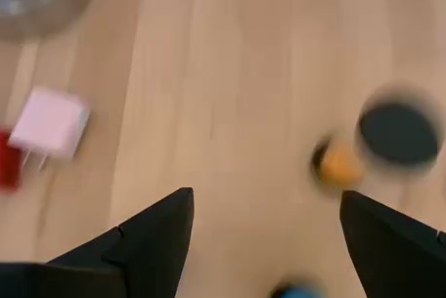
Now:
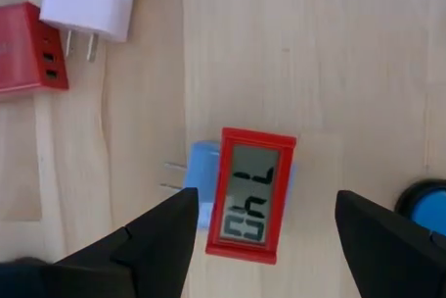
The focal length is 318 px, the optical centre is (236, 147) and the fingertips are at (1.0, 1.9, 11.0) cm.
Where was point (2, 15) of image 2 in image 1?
out of view
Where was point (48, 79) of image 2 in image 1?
[2, 182]
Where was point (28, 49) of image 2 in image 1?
out of view
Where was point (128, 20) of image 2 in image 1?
[77, 143]
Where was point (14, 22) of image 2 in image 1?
out of view
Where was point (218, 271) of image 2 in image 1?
out of view
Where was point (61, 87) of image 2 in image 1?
[11, 189]
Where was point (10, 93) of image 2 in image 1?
out of view
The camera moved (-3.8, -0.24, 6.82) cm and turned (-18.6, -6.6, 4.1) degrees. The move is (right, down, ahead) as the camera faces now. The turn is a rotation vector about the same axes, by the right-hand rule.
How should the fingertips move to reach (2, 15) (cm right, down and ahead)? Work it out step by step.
In image 1: out of view, so can't triangulate
Depth ~ 16.4 cm
Right of the camera ~ -12.3 cm
Down from the camera ~ -6.9 cm
From the fingertips = (right, down, depth) - fingertips = (-12.3, -6.9, 16.4) - (1.0, 1.9, 11.0) = (-13.3, -8.8, 5.4) cm
Between the fingers? no
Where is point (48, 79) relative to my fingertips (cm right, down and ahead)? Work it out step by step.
In image 1: (2, 182)
Lens distortion: small, but the point shifts too little to triangulate reliably
Depth ~ 17.4 cm
Right of the camera = (x - centre x) * depth / focal length = (48 - 236) * 17.4 / 318 = -10.3 cm
Down from the camera = (y - centre y) * depth / focal length = (79 - 147) * 17.4 / 318 = -3.7 cm
From the fingertips = (right, down, depth) - fingertips = (-10.3, -3.7, 17.4) - (1.0, 1.9, 11.0) = (-11.3, -5.6, 6.4) cm
Between the fingers? no
